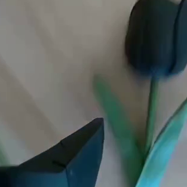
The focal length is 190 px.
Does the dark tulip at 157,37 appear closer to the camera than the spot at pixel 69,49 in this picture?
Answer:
Yes.
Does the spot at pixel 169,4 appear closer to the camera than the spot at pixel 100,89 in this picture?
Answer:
Yes.
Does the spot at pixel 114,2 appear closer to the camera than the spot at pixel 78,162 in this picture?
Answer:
No.
